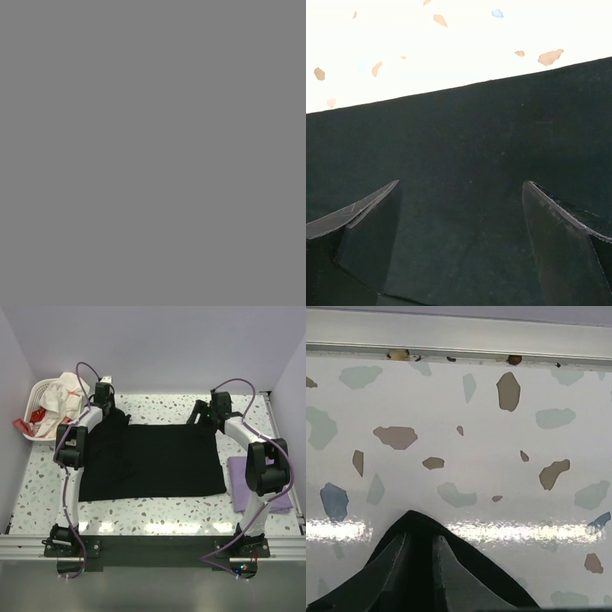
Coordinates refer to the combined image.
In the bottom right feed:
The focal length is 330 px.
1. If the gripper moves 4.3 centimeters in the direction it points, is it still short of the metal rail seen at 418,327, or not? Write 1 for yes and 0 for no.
1
